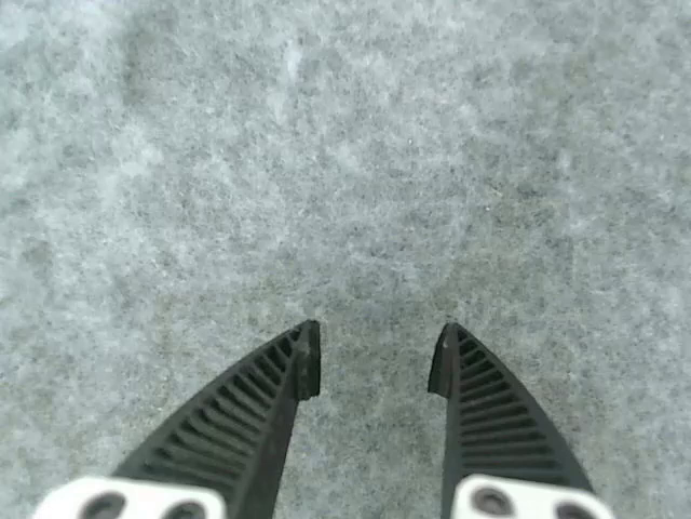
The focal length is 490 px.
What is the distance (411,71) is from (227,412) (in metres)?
0.11

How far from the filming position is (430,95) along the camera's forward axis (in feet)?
0.47

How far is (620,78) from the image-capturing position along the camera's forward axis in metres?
0.14

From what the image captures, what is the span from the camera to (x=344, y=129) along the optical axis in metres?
0.14

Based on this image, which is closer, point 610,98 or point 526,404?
point 526,404

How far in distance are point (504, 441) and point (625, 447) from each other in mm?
67

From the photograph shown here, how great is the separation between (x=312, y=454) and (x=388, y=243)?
62mm

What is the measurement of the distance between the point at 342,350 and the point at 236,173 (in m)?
0.06

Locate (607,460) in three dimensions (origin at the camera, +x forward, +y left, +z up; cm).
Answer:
(13.3, -7.2, -5.6)

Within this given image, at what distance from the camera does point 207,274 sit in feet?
0.46

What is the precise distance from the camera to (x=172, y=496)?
0.236ft

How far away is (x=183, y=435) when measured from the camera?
87 millimetres

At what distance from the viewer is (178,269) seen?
0.14 metres

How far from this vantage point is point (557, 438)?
8.8cm

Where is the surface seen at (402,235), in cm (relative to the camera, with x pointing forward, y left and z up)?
(14.0, -1.8, 0.5)

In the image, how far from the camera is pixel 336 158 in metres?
0.14

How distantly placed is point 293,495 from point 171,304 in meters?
0.06

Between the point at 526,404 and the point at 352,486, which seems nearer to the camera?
the point at 526,404

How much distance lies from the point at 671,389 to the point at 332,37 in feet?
0.45

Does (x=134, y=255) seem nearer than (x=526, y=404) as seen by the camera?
No

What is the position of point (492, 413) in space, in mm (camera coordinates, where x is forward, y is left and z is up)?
(94, -29, -31)
